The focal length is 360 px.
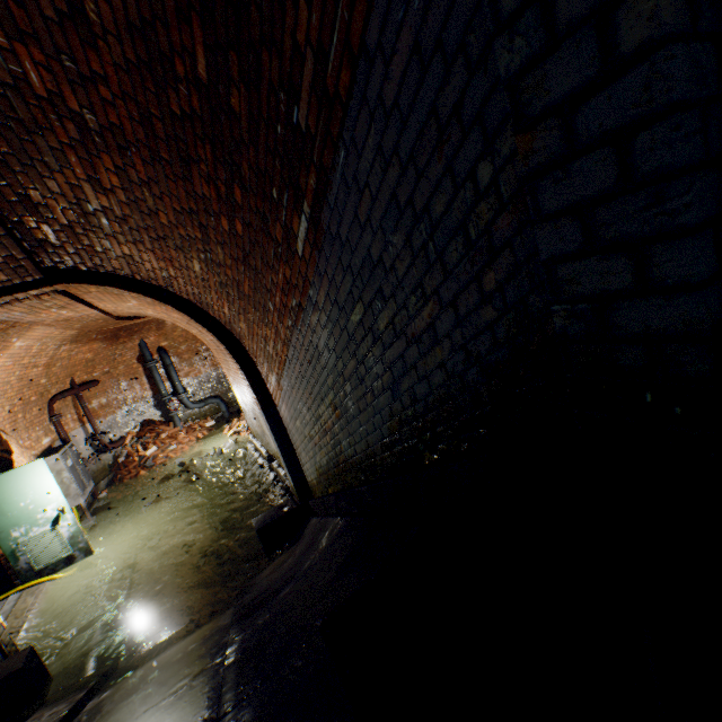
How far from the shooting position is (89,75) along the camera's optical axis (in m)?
2.39

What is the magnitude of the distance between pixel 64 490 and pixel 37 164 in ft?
26.8

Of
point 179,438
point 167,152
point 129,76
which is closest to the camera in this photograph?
point 129,76

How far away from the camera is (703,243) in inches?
23.4

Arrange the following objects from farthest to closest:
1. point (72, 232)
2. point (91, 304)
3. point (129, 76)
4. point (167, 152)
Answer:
point (91, 304) → point (72, 232) → point (167, 152) → point (129, 76)

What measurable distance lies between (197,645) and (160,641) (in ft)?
6.31

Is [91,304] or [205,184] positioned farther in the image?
[91,304]

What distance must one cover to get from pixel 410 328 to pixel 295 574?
119 inches

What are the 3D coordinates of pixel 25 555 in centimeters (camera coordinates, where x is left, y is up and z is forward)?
(606, -351, 652)

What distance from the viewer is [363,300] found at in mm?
2000

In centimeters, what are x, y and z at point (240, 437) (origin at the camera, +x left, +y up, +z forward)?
(378, -240, 1136)

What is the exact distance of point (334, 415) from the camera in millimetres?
3225

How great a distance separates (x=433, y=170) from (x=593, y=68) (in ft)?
2.23

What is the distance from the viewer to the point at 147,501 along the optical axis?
30.0 feet

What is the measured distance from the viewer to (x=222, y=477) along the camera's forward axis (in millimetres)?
8898

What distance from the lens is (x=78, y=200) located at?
3.36m

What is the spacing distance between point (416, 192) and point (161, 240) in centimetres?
340

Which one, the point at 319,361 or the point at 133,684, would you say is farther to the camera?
the point at 133,684

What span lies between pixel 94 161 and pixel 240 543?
233 inches

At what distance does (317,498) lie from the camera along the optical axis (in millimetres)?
5105

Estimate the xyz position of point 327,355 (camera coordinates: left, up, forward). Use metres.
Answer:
(0.26, 0.04, 2.79)

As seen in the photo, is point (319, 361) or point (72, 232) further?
point (72, 232)

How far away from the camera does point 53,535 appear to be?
668 centimetres
